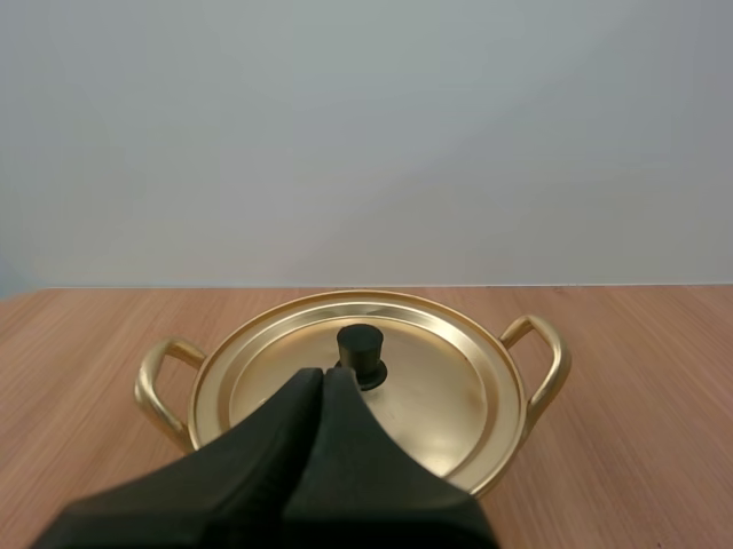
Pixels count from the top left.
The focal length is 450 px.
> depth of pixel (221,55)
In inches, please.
13 inches
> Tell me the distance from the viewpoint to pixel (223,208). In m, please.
0.41 meters
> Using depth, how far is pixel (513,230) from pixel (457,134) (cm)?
11 centimeters
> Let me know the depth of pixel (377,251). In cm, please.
43 centimeters
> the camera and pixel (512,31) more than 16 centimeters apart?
Yep
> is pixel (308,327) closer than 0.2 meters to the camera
Nope
